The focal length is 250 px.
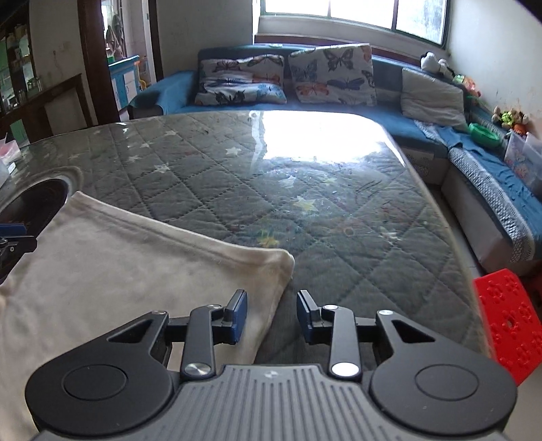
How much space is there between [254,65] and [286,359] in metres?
1.812

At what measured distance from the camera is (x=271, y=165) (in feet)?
0.993

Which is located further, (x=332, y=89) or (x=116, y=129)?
(x=332, y=89)

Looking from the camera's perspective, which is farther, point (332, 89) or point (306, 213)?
point (332, 89)

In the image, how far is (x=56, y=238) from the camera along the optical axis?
21.6cm

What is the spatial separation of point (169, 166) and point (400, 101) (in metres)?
1.900

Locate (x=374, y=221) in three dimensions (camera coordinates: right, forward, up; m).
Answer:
(0.103, 0.236, 0.014)

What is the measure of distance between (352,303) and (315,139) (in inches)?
10.50

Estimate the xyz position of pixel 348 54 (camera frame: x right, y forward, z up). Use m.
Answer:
(0.533, 1.350, 1.253)

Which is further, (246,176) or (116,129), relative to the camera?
(116,129)

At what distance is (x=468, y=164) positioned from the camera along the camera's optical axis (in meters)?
1.035

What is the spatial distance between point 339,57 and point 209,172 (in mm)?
1667

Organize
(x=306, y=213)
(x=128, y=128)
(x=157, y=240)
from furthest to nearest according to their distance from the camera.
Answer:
1. (x=128, y=128)
2. (x=306, y=213)
3. (x=157, y=240)

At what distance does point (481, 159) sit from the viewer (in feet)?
3.457

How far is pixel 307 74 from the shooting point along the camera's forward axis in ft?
4.839

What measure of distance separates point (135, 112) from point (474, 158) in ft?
6.289

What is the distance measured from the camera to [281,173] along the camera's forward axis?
0.290 meters

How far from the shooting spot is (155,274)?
190 mm

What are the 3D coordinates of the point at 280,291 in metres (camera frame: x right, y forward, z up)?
(0.006, 0.180, -0.041)

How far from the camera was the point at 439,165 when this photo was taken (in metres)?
1.256

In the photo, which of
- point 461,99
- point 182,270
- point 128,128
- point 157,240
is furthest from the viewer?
point 461,99

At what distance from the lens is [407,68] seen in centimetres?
140.6

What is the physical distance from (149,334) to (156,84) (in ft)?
5.461
